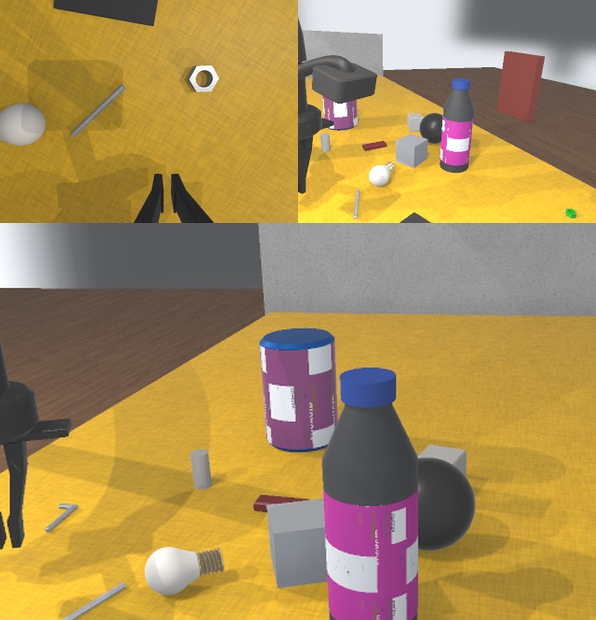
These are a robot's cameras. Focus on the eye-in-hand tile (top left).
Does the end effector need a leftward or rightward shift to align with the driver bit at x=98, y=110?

left

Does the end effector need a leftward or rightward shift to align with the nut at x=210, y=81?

right

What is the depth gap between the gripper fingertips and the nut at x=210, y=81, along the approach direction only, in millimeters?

around 23 mm

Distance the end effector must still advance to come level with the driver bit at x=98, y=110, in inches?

around 1.0 in

